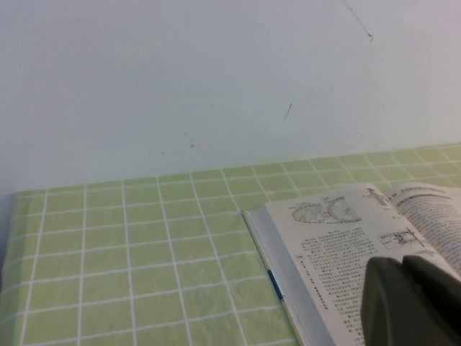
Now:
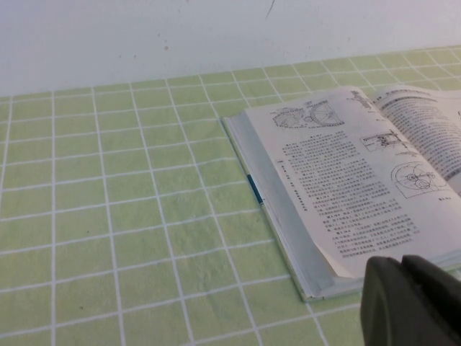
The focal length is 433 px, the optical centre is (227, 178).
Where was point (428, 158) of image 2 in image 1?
[446, 257]
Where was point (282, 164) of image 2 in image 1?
[302, 260]
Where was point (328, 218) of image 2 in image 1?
[348, 318]
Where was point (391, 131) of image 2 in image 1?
[407, 229]
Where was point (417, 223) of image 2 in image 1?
hidden
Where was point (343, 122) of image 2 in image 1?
[360, 218]
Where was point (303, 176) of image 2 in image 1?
[323, 272]
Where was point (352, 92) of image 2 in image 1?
[368, 189]
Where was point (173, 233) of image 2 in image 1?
[195, 329]
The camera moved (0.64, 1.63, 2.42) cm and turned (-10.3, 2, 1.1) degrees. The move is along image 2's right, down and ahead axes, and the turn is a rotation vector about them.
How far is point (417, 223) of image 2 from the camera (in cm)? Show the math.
In image 1: hidden, so can't triangulate
Depth by eye ≈ 41.7 cm
